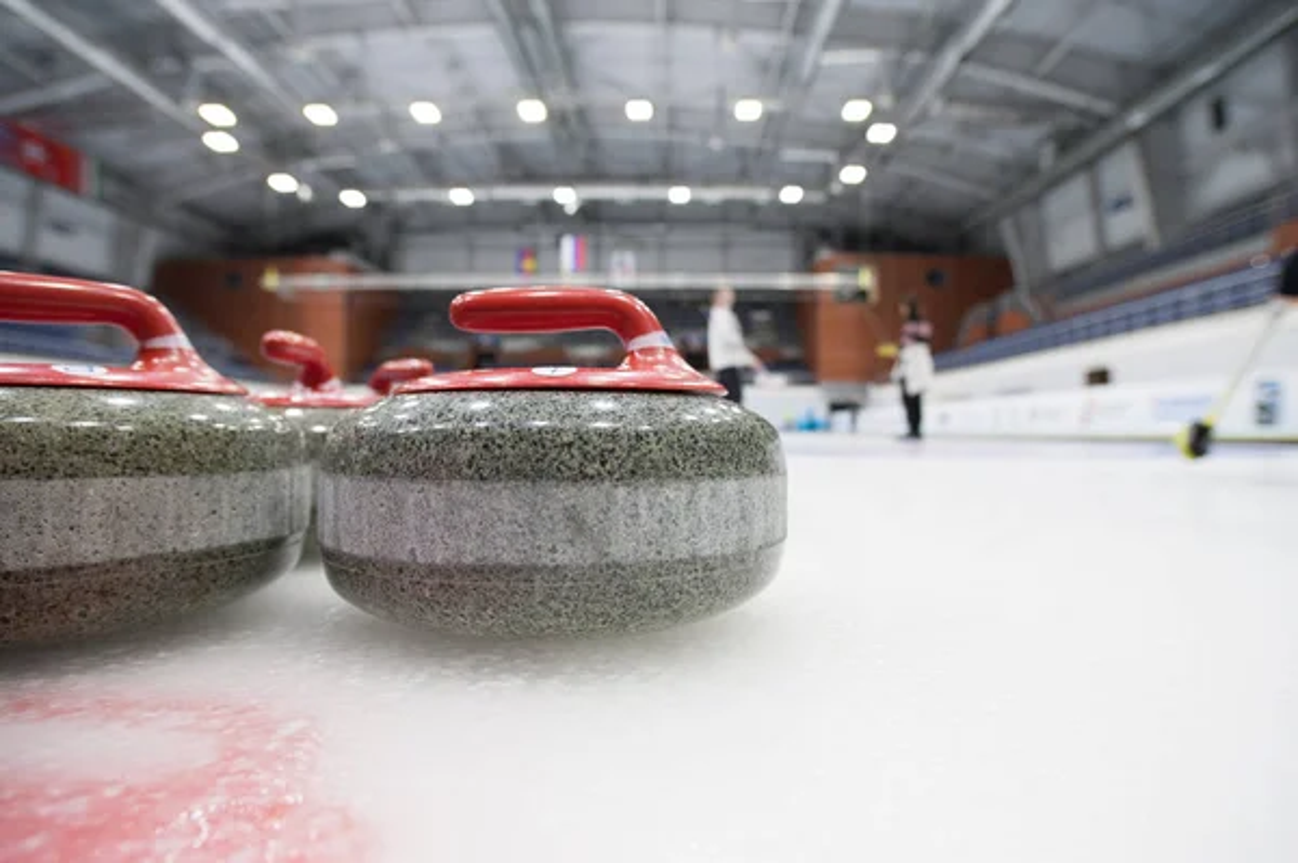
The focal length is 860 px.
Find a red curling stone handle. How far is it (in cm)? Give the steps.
Pixel: (559, 314)
Edge pixels: (451, 306), (660, 325)
Size in pixels = √((660 − 451)² + (325 − 306)²) = 210 px
Actual size ≈ 13.9 cm
Depth = focal length × actual size / size in pixels = 860 × 13.9 / 210 = 56.9 cm
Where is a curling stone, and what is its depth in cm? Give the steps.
Pixel: (552, 487)
Edge pixels: (319, 500), (782, 470)
Size in pixels = √((782 − 319)² + (500 − 470)²) = 464 px
Actual size ≈ 27.0 cm
Depth = focal length × actual size / size in pixels = 860 × 27.0 / 464 = 50.0 cm
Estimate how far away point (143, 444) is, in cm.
49.9
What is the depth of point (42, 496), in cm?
47.8
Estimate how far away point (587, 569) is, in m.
0.493
